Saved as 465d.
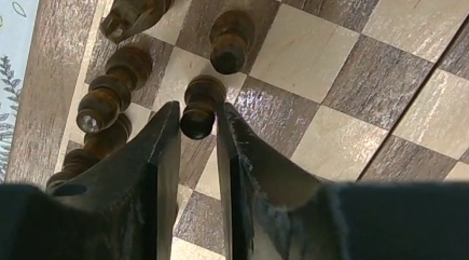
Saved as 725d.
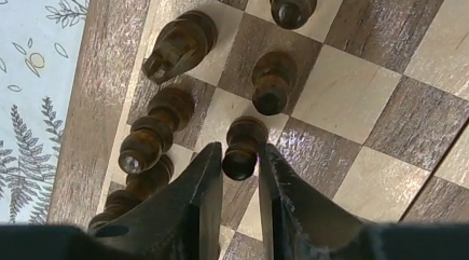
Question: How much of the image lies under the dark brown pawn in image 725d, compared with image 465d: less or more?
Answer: Less.

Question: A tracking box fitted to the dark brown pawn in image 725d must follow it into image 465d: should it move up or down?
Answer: Up.

